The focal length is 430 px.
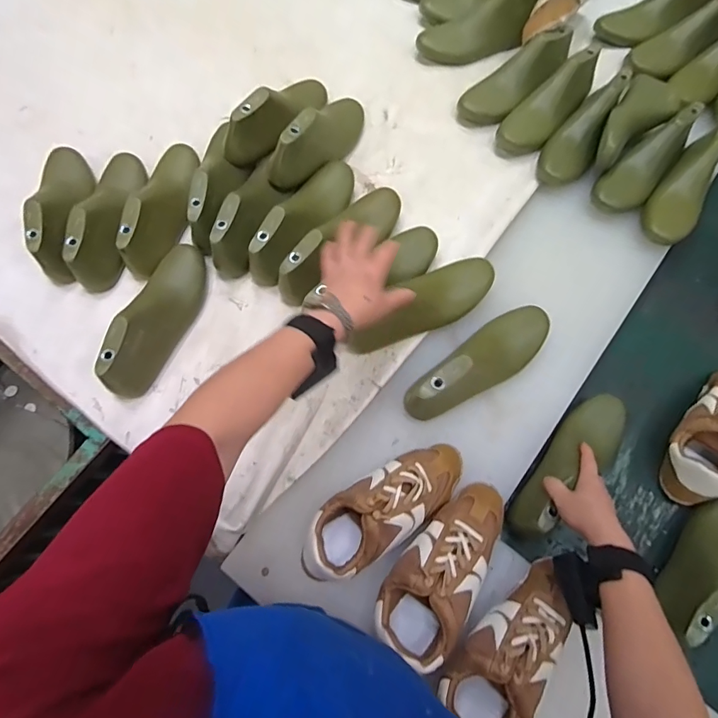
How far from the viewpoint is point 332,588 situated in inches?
20.54

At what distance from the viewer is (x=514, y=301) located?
25.84 inches

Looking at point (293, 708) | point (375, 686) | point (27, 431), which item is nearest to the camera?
point (293, 708)

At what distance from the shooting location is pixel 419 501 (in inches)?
21.00

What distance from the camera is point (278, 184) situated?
26.72 inches

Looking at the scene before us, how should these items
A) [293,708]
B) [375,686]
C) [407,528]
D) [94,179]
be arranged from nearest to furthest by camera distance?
[293,708] < [375,686] < [407,528] < [94,179]

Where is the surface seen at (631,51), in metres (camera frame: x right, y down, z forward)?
(0.502, -0.567, 0.799)

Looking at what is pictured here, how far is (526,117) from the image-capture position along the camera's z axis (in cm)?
74.0

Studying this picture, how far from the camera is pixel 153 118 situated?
31.65 inches

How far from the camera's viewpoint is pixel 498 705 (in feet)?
1.626

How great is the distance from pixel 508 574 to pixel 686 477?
0.909ft

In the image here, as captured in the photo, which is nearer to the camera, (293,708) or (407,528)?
(293,708)

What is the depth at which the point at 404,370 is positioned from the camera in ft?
2.078

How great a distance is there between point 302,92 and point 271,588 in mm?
799

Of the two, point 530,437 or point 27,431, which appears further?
point 27,431

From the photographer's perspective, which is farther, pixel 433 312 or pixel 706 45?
pixel 706 45

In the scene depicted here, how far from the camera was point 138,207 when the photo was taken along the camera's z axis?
2.073 feet

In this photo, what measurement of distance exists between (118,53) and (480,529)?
1.057 metres

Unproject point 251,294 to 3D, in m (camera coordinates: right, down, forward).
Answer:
(-0.168, -0.101, 0.678)

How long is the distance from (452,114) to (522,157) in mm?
154

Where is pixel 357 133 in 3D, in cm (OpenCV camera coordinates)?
(-0.3, -40.4, 77.7)

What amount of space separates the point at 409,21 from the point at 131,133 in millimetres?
598

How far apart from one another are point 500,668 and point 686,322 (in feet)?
1.922
